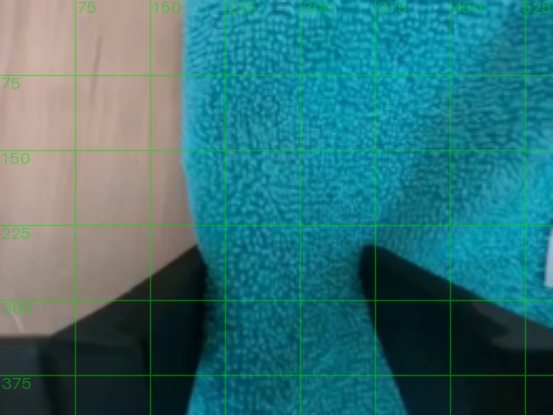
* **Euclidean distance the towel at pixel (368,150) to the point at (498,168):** 38 millimetres
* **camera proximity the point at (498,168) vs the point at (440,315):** The point at (440,315)
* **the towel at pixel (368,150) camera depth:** 100 millimetres
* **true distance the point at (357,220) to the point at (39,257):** 81 millimetres
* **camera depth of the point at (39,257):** 87 millimetres
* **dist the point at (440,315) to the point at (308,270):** 34 millimetres
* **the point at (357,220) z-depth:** 101 millimetres
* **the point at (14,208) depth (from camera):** 86 millimetres
